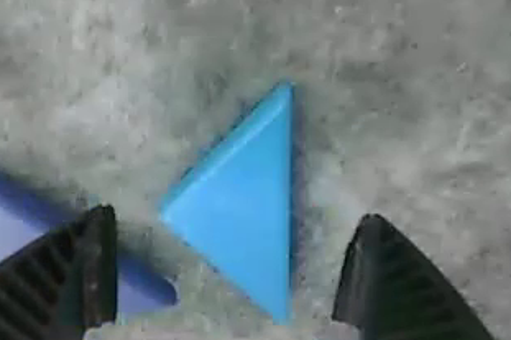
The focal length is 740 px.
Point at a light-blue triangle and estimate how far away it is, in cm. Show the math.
Location: (229, 206)
Edge pixels: (165, 200), (290, 202)
Size in pixels = √((290 − 165)² + (202 − 200)²) = 125 px
Physical size ≈ 2.3 cm
Depth = focal length × physical size ÷ size in pixels = 740 × 2.3 ÷ 125 = 13.6 cm
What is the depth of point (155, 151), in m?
0.143
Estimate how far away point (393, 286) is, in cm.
10.5
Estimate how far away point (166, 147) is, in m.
0.143
